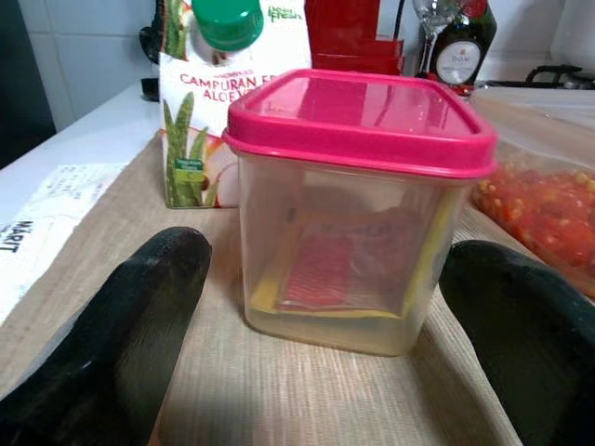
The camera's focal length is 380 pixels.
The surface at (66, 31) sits twenty-one inches from the camera.
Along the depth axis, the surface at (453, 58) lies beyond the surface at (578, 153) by fourteen inches.
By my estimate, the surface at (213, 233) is six inches from the camera.
